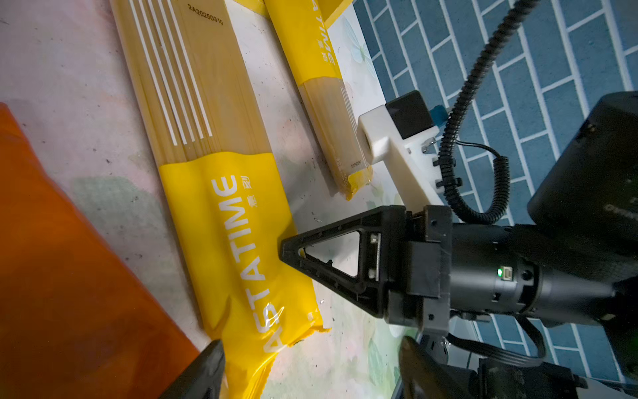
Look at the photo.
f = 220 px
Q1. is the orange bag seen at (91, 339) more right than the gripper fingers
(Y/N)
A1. N

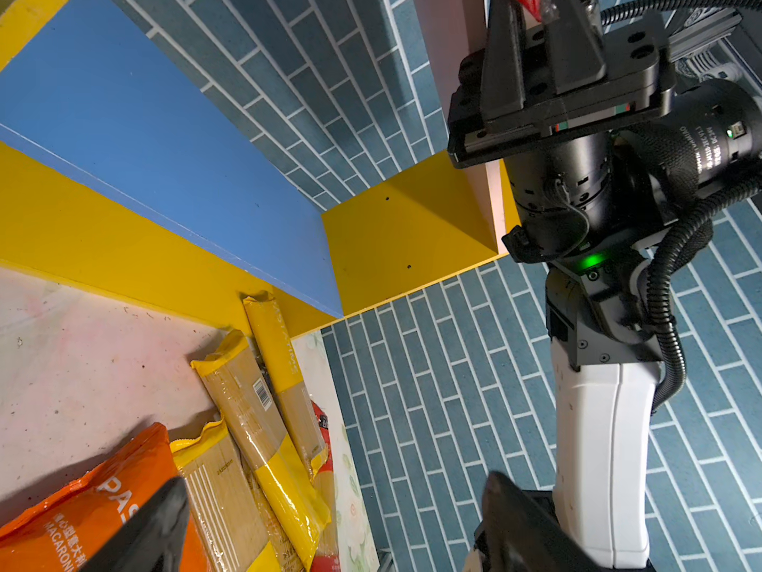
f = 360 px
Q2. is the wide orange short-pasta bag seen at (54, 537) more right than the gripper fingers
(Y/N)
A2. N

